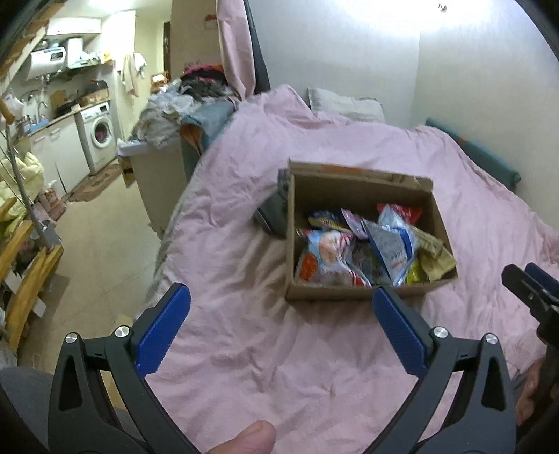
Need the farther of the surface at 101,222 and the surface at 214,124 from the camera.
surface at 101,222

depth of the surface at 298,291
(in mm) Number only.
270

Verify: the surface at 202,203 has smaller depth from the camera than the surface at 123,188.
yes

Is the surface at 336,260 out past 100 mm from the camera?
yes

how far away is the surface at 298,291 from the surface at 450,337
(in mm) Number only.
223

Can you tell how far the surface at 450,337 is from the camera? (in mm) Number only.
56

How much is the distance from the surface at 101,222 to the surface at 202,203? (in mm) Number only.
1335

